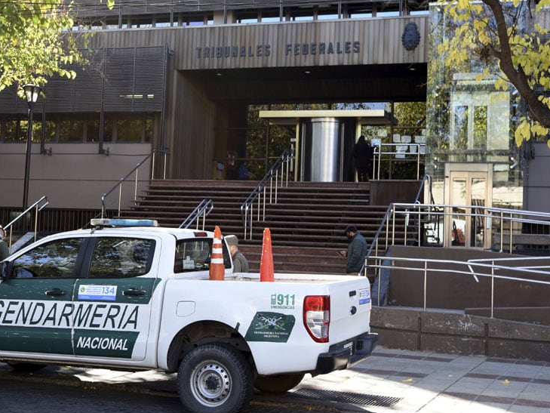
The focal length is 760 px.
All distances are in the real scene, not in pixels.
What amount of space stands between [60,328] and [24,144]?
19.7 m

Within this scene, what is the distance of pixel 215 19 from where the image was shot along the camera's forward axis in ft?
85.5

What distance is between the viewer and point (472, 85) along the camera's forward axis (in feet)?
67.2

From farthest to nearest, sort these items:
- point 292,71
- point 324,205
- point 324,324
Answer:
point 292,71 → point 324,205 → point 324,324

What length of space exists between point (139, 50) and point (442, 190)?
11.3 metres

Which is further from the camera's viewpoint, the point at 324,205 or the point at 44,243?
the point at 324,205

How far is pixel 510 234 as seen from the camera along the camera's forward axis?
15397mm

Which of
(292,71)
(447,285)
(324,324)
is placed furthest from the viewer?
(292,71)

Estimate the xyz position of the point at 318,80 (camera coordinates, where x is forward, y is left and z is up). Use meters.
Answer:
(25.96, -1.51, 4.34)

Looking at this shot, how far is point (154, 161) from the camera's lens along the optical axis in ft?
81.5

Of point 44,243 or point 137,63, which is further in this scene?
point 137,63

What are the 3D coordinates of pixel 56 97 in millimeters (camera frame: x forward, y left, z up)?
(25858, 7481, 3717)

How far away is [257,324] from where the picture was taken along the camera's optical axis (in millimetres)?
7223

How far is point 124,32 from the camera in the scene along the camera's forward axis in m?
25.9

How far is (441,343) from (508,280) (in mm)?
2592

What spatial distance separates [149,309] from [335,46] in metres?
17.5

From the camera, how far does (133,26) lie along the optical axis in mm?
26791

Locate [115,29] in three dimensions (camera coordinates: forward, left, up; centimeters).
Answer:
(2602, 551, 612)

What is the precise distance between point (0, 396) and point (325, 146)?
18.5 meters

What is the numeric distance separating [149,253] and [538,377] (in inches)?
222

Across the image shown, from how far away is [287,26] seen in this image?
24.3 m

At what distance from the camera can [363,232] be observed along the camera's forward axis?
1852 cm

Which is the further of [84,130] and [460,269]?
[84,130]
